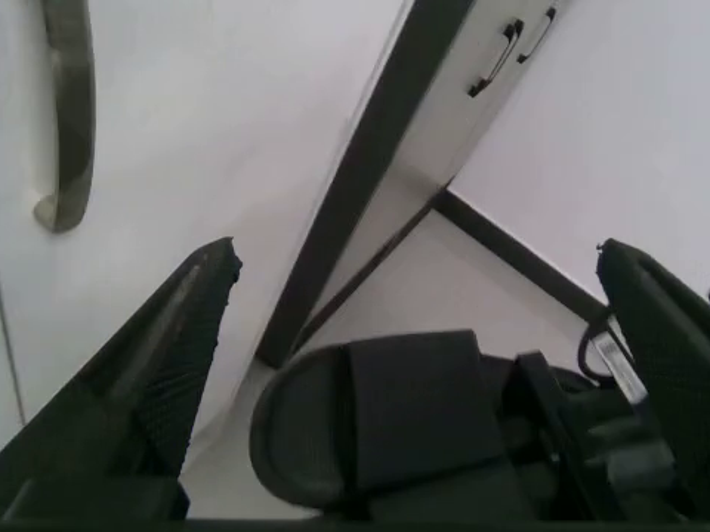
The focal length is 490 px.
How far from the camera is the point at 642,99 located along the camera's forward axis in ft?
3.56

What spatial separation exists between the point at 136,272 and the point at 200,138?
88mm

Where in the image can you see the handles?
[65, 118]

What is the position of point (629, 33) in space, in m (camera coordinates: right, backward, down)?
(0.642, -1.094, -0.548)

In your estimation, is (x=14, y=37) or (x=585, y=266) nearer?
(x=14, y=37)

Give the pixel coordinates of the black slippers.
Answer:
(383,415)

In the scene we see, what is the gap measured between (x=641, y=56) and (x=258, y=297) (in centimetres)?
110.5

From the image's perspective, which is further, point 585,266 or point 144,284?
point 585,266

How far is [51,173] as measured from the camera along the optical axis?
207mm

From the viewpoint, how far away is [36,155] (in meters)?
0.20

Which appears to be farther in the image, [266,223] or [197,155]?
[266,223]

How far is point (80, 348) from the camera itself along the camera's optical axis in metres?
0.27

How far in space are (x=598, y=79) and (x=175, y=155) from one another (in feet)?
3.98

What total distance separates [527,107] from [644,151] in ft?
1.02

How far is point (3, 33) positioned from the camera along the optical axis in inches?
6.57

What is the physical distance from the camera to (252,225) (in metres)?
0.41

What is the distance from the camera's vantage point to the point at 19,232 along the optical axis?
20.5 centimetres

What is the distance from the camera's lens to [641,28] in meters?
1.06

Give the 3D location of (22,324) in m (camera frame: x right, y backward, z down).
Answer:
(-0.153, -0.227, 0.027)
